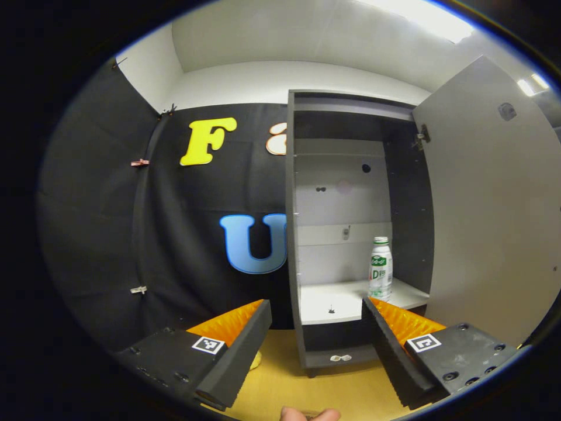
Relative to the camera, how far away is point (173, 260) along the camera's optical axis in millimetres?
757

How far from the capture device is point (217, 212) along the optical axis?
0.794 metres

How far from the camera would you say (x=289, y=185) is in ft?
1.234

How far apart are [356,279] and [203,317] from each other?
29.90 inches

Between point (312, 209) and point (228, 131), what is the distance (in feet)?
2.084

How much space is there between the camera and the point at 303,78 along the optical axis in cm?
86.8

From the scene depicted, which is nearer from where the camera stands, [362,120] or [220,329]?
[220,329]

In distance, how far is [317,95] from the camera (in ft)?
1.385

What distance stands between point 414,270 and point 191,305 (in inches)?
37.77

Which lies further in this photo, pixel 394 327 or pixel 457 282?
pixel 457 282

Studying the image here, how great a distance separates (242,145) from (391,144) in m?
0.665

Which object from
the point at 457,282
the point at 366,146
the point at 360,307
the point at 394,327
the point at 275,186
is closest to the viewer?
the point at 394,327

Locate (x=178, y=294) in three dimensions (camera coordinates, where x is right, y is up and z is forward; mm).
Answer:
(-526, -458, 739)

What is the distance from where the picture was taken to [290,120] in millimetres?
397

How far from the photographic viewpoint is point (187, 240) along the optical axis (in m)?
0.772

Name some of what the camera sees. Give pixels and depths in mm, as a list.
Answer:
- open cabinet (350, 117): 451 mm

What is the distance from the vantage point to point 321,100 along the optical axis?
0.426 m

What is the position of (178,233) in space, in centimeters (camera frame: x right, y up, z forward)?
(-47.9, -11.7, 77.4)
